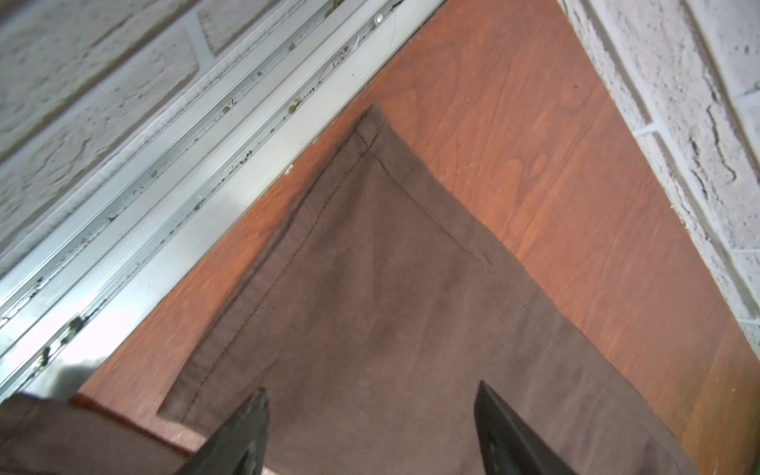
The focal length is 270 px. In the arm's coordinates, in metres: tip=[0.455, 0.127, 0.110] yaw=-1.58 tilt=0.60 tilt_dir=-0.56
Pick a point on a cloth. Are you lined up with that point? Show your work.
Cloth: at (384, 305)
Going straight down, the gripper lands at: (330, 325)
Offset right in the picture ≈ 0.039 m
Offset up in the picture ≈ 0.009 m
Picture right, in the arm's axes = (cos(yaw), sin(yaw)) = (cos(-1.58), sin(-1.58)) = (-0.009, -1.000)
Picture up, in the arm's axes = (-sin(yaw), cos(yaw)) = (1.000, -0.009)
Move = offset right × picture right + offset up × picture up = 0.039 × (-0.009, -1.000) + 0.009 × (1.000, -0.009) = (0.009, -0.039) m
Target = tip + move = (0.455, 0.127) + (0.009, -0.039) = (0.464, 0.088) m
Distance to move = √(0.009² + (-0.039)²) = 0.040 m
Lined up (within 0.02 m)? 0.040 ≥ 0.02, so no
